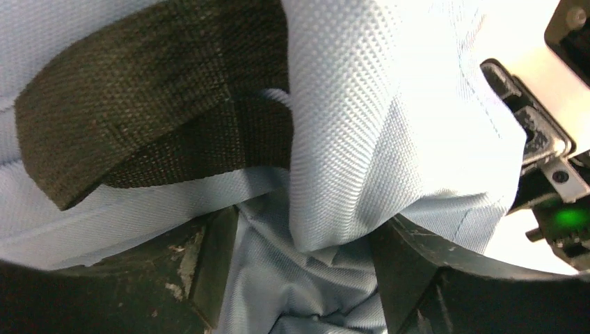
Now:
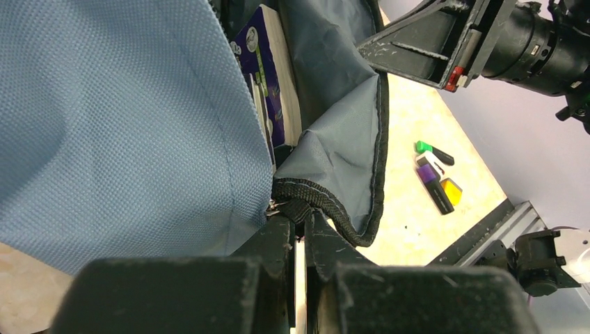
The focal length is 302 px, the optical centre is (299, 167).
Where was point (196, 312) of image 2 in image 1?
on the gripper
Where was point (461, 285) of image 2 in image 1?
on the gripper
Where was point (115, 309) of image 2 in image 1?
on the gripper
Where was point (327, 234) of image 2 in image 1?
on the gripper
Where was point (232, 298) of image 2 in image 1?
on the gripper
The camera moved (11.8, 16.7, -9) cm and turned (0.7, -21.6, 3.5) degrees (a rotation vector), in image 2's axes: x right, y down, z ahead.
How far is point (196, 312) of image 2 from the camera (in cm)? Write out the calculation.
Same point in image 1: it moves with the camera, so can't triangulate
Depth ≈ 3.0 cm
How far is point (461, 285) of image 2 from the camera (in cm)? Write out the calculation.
Same point in image 1: it moves with the camera, so can't triangulate
Depth ≈ 3.2 cm
